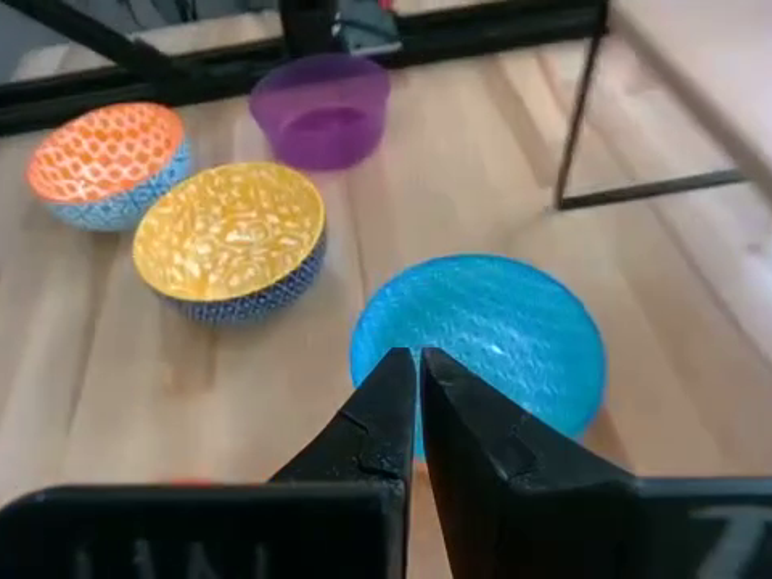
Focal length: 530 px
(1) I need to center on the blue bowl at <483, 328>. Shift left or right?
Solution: Right.
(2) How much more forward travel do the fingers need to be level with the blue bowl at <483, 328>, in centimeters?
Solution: 15.3 centimeters.
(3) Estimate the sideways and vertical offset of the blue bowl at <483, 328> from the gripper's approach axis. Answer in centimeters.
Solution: 4.6 centimeters to the right; 5.8 centimeters down.
